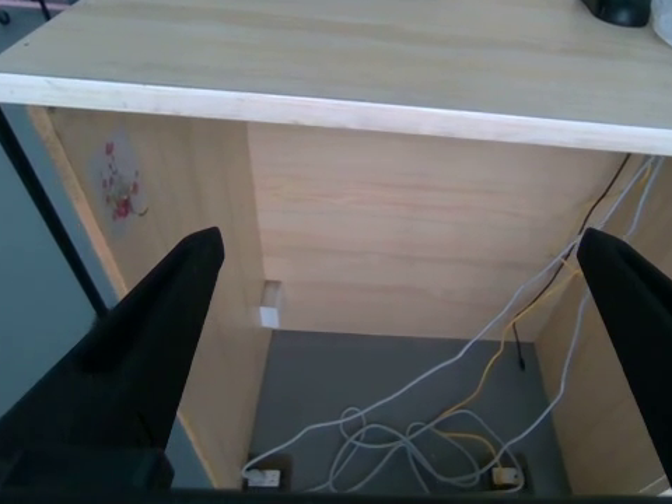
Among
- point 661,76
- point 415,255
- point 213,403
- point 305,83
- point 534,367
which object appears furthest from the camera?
point 534,367

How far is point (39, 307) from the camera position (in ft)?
4.20

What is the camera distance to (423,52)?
1.075 ft

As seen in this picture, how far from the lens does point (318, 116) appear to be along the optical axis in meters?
0.27

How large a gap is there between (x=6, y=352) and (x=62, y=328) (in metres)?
0.12

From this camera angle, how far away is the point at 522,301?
1.11 m

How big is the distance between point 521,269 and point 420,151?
0.40 meters

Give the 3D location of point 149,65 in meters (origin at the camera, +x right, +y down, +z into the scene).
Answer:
(-0.112, -0.112, 0.288)

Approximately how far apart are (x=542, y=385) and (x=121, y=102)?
1171 millimetres

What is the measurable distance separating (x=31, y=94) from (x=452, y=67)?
25.9 centimetres

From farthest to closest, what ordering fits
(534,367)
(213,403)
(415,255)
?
(534,367) > (415,255) > (213,403)

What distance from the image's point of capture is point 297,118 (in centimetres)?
27.5

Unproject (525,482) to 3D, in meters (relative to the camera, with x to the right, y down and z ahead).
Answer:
(0.430, 0.526, 1.009)

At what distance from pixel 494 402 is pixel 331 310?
1.540ft

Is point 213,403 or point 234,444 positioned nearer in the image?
point 213,403

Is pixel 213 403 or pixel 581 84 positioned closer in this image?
pixel 581 84

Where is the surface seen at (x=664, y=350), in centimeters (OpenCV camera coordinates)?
(6.9, 2.1, 9.1)

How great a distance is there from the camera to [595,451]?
918 millimetres

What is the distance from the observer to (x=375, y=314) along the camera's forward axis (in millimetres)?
1176

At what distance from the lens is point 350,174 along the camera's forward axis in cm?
88.0

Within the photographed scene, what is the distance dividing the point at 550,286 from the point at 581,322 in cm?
10.9

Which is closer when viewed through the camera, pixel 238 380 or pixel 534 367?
pixel 238 380

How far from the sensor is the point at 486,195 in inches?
35.35
